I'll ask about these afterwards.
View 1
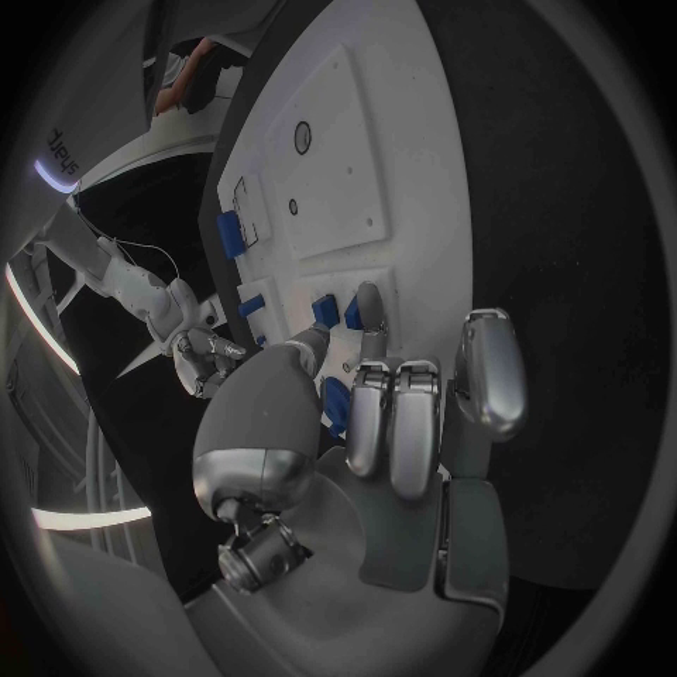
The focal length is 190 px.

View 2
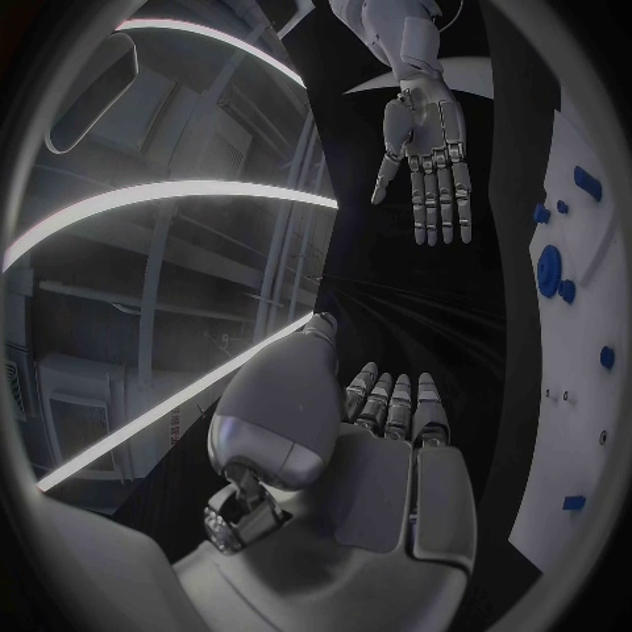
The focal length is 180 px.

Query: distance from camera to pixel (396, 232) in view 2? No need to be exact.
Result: 1259 millimetres.
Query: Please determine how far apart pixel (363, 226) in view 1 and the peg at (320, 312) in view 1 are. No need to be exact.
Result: 64 millimetres.
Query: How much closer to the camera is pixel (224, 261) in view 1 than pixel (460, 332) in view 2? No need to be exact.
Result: 438 millimetres.
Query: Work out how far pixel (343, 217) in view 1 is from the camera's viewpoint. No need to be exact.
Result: 121 millimetres.
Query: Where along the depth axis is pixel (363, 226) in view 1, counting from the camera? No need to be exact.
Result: 114 millimetres.
